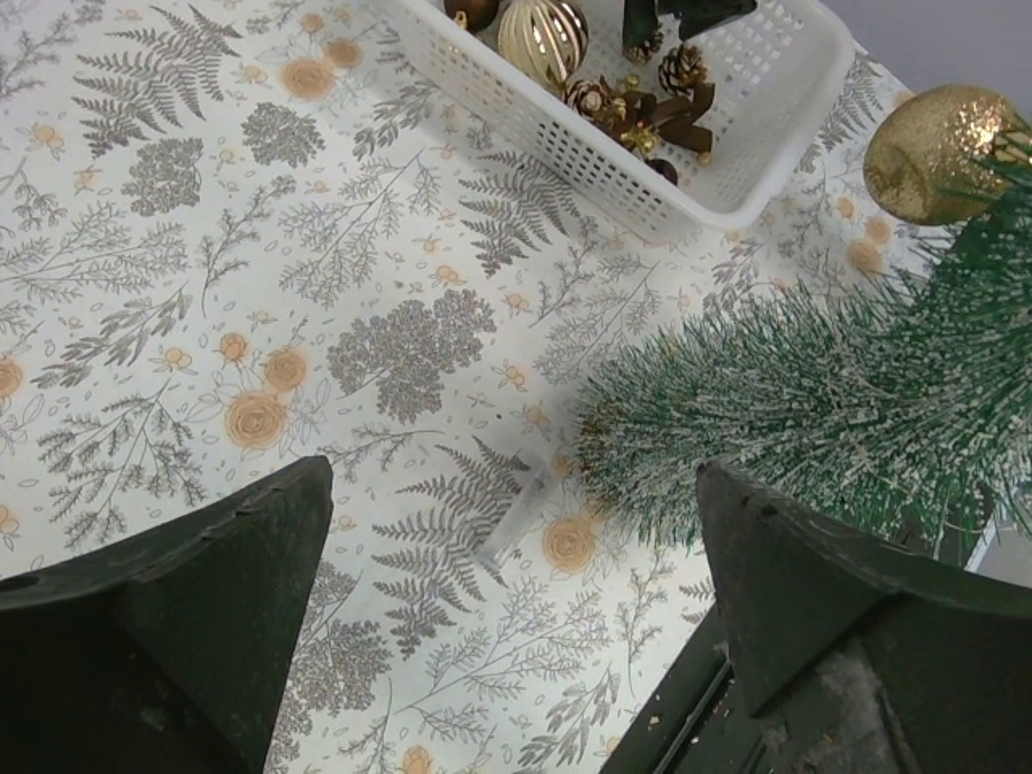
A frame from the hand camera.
Q1. Would it be wrong to deny that the big shiny gold bauble at (542,33) is to the left of the gold glitter bauble at (926,149), from the camera's perspective?
A1. Yes.

Q2. Drag the gold glitter bauble at (926,149) horizontally toward the nearest side edge of the frame. Which of its sides is at the back, left or right?
A2. Left.

Q3. To get the frosted pine cone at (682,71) sharp after focusing on the gold glitter bauble at (926,149), would the focus have to move closer in?
A3. No.

Q4. To bring the frosted pine cone to the middle of the view, should the image content be dragged right or left?
A4. Left.

Q5. If the frosted pine cone were slid sideways to the nearer side edge of the photo, which edge would it reach, left or right?
A5. Right.

